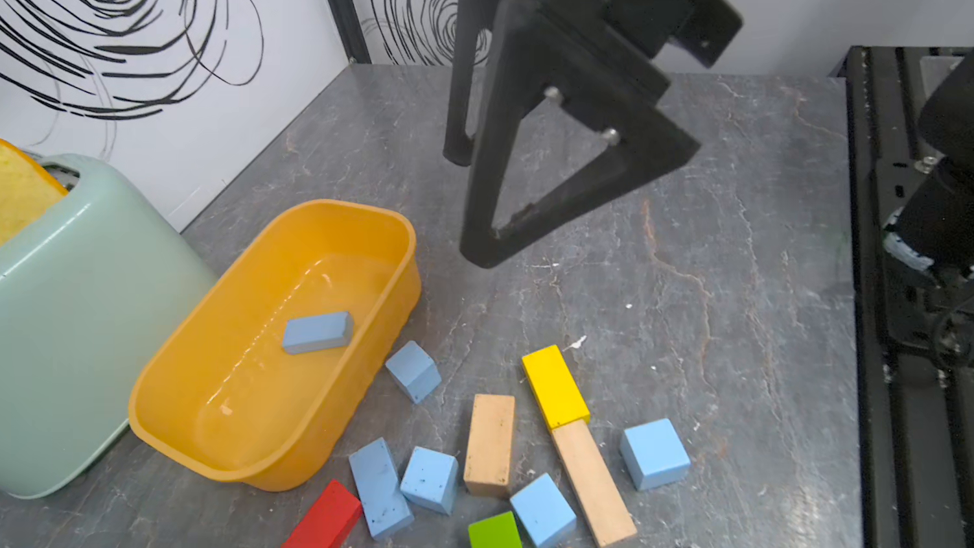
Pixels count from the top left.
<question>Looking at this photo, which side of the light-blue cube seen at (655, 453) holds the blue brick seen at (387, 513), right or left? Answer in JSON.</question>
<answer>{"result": "left"}</answer>
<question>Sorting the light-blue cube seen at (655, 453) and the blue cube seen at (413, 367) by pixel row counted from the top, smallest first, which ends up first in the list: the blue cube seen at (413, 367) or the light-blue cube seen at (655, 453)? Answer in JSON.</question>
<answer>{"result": "the blue cube"}</answer>
